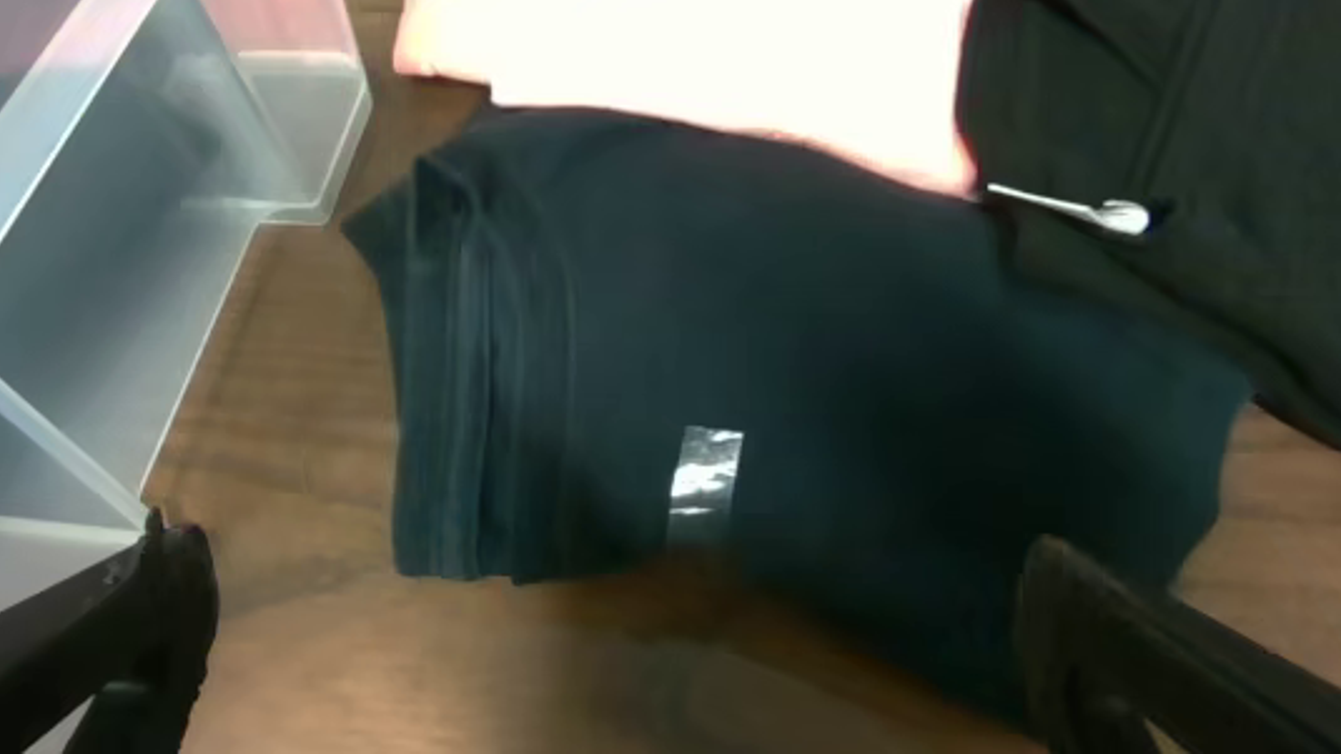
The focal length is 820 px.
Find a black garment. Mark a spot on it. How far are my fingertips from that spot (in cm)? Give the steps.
Where the fingertips would meet: at (612, 598), depth ≈ 9.5 cm
Black garment: at (657, 276), depth ≈ 18.7 cm
Ahead = object depth − fingertip depth = 18.7 − 9.5 = 9.2 cm
Right of the fingertips ≈ 1.0 cm
Down from the fingertips ≈ -4.0 cm
Straight-line distance = √(ahead² + right² + down²) = √(9.2² + 1.0² + (-4.0)²) = 10.1 cm
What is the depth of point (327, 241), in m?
0.249
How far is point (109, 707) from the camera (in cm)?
8.2
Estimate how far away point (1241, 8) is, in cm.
22.7
